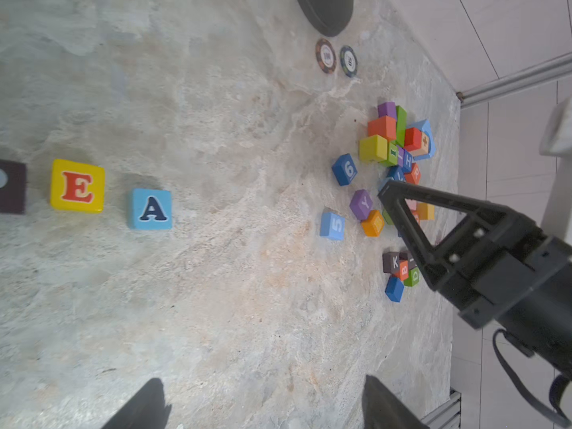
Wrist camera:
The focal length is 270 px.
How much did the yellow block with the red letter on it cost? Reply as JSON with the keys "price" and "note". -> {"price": null, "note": "The photo can't show what the block cost."}
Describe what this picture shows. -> A black robot gripper is seen over a mottled grey surface with colourful letter blocks, some set apart on the left and many clustered on the right.
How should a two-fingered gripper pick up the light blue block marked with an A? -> Close the fingers gently on two opposite sides of the block, then lift it straight up.
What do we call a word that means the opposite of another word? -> It is called an antonym.
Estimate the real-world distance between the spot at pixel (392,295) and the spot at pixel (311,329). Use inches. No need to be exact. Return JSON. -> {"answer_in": 8}
